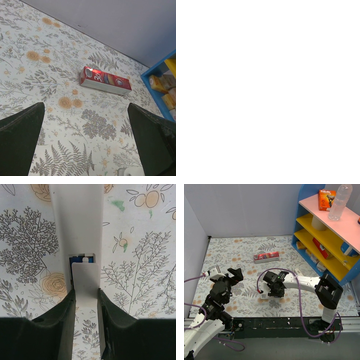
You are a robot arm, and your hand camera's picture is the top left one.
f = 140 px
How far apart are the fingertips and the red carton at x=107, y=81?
36.3 centimeters.
